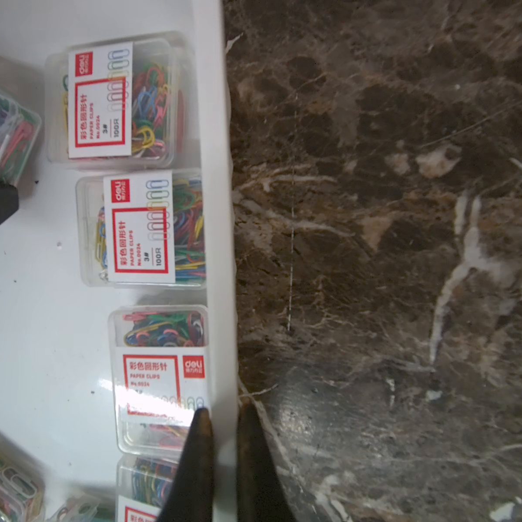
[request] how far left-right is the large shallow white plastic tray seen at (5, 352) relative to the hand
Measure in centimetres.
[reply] left: 14.1
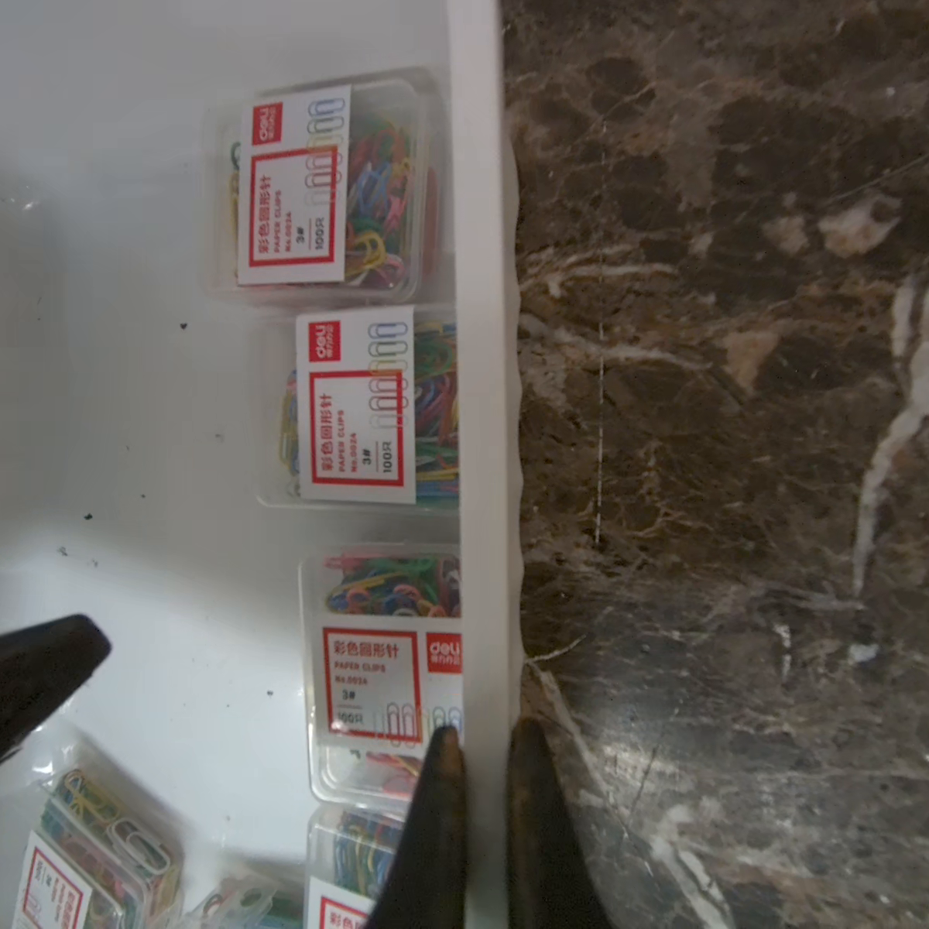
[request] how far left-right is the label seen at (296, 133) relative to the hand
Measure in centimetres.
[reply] left: 5.1
